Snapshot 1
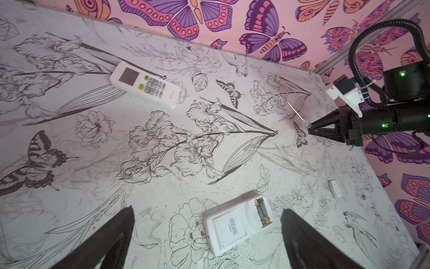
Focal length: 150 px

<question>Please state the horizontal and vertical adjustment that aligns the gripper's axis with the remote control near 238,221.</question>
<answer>60 mm to the right and 175 mm down</answer>
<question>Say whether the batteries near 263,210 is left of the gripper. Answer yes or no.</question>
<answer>no</answer>
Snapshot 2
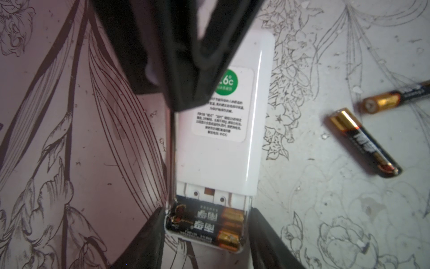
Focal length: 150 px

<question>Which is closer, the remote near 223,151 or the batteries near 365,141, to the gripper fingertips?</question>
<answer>the remote</answer>
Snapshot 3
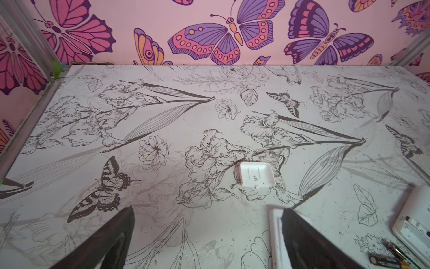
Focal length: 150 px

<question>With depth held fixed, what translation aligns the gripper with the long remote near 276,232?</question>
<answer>91 mm to the right and 108 mm down</answer>
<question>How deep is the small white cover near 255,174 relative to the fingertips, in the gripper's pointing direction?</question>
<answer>134 mm</answer>
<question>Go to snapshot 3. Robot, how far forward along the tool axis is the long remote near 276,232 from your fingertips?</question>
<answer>57 mm</answer>
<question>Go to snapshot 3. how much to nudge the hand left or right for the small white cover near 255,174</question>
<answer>85 mm to the right</answer>
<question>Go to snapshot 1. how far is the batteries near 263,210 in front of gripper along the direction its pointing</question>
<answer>145 mm</answer>
